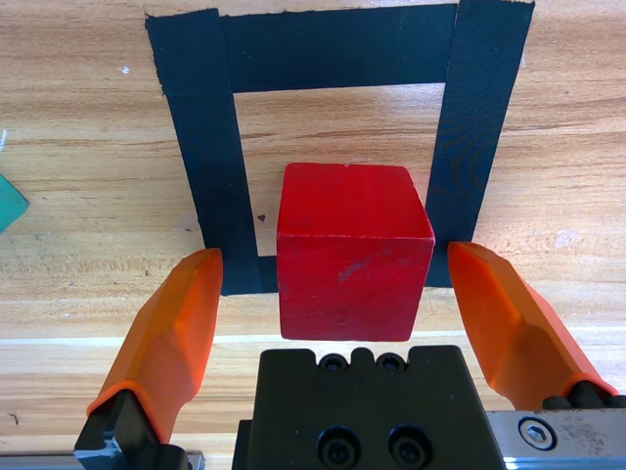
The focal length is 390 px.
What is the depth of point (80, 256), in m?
0.151
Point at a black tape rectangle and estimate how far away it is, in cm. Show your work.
Pixel: (338, 48)
Edges: (226, 55), (450, 43)
Apparent size = sqrt((450 - 226)**2 + (55 - 43)**2) = 224 px
Real size ~ 6.2 cm
Distance = focal length * real size / apparent size = 390 * 6.2 / 224 = 10.8 cm
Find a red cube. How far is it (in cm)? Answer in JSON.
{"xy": [350, 251], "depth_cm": 9.5}
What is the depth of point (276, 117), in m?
0.118
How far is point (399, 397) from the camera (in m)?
0.070
